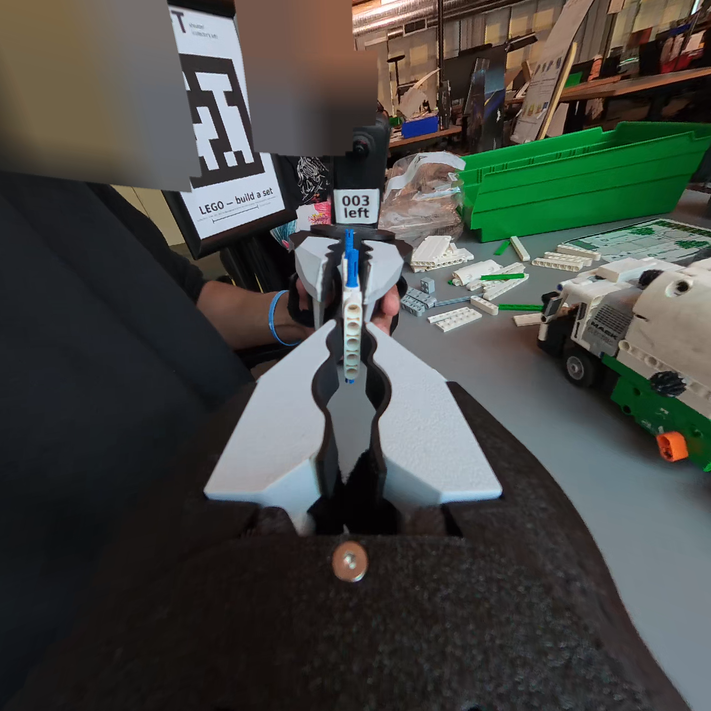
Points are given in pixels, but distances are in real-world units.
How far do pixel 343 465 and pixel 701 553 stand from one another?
189mm

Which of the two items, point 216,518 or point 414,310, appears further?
point 414,310

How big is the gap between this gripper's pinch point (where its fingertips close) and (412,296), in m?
0.24

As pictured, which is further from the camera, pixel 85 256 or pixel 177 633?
pixel 85 256

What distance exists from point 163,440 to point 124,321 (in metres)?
0.09

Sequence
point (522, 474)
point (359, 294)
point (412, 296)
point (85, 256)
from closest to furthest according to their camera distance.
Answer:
point (522, 474) → point (359, 294) → point (85, 256) → point (412, 296)

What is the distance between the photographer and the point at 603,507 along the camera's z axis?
16.4 cm

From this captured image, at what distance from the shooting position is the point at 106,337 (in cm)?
19.8

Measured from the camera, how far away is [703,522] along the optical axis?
150 mm

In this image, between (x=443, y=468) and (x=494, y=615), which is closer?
(x=494, y=615)

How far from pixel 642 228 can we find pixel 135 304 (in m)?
0.61

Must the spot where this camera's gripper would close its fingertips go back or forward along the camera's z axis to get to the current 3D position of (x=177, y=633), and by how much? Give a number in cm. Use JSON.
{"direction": "back", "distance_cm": 11.0}

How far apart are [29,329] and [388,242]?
0.740ft

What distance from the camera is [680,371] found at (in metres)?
0.15

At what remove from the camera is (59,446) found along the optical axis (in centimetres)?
15.9

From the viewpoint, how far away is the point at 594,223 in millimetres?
452

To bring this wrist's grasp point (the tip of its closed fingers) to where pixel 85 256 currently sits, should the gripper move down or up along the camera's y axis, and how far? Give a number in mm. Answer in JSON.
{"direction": "up", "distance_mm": 53}

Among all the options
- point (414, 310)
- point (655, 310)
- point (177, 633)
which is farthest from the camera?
point (414, 310)

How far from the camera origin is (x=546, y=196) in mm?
431

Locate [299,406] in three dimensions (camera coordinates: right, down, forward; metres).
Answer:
(-0.016, 0.015, 0.086)

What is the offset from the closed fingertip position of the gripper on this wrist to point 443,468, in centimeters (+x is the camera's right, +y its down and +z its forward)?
(2.1, 4.1, -8.3)

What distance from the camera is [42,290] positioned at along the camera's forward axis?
0.17m

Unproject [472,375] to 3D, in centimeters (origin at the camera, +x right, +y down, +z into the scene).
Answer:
(10.2, 1.8, 26.2)

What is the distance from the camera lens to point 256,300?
1.318 feet

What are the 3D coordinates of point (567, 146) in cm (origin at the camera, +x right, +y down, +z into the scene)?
(39.1, -38.5, 54.9)

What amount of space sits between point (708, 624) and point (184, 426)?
0.999ft

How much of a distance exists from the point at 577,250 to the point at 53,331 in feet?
1.72
